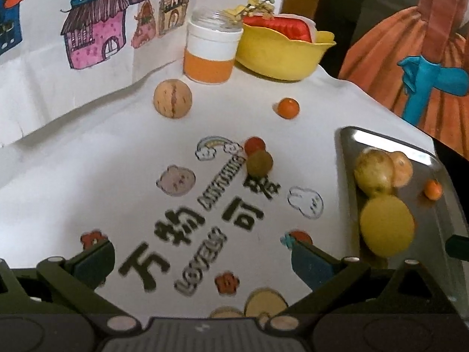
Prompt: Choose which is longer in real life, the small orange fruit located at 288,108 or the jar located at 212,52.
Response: jar

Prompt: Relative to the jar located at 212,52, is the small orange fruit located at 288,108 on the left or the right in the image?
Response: right

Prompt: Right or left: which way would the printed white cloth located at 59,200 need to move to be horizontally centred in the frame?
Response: right

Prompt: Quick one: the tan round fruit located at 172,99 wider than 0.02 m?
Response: Yes.

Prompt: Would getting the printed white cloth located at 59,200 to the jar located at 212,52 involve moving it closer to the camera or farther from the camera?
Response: farther

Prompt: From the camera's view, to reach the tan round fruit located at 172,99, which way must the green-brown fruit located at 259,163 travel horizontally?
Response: left

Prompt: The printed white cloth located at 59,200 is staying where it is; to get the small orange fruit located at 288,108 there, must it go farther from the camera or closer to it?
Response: closer

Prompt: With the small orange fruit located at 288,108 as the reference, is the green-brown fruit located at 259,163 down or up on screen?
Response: down

